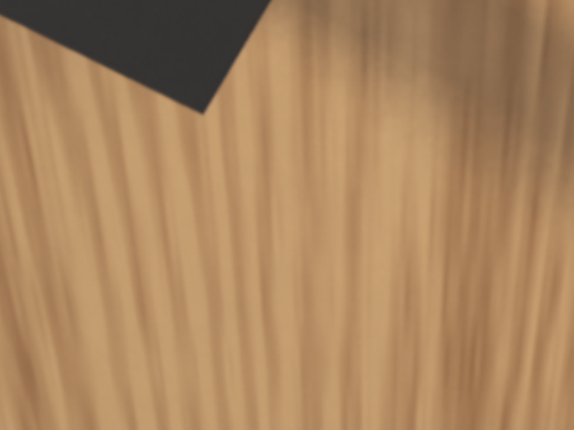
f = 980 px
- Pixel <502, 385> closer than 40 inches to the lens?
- yes
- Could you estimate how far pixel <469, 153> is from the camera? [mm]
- I'd estimate 322 millimeters.
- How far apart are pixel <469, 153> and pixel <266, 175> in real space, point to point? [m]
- About 0.07 meters.
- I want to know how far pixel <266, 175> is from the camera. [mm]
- Estimated at 327 millimeters.
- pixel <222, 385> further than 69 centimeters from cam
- no
